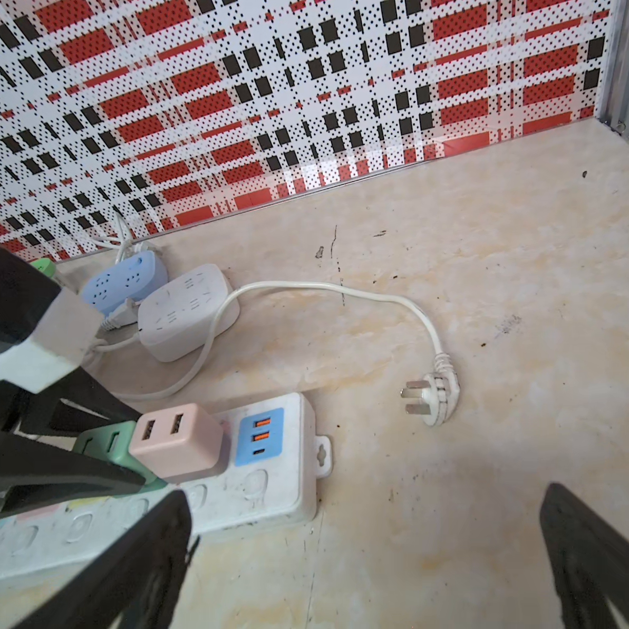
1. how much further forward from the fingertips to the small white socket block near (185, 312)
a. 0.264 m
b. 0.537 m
a.
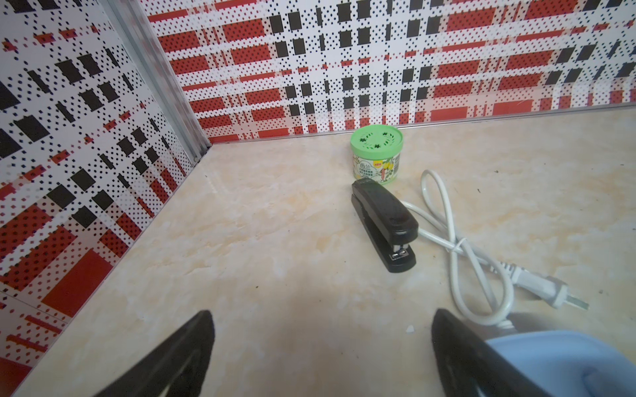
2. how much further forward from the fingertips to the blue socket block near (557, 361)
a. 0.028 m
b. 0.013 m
b.
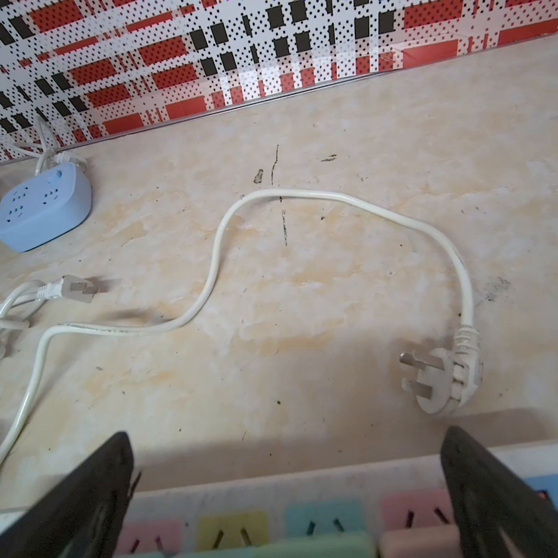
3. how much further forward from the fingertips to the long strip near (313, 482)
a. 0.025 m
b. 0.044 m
a.
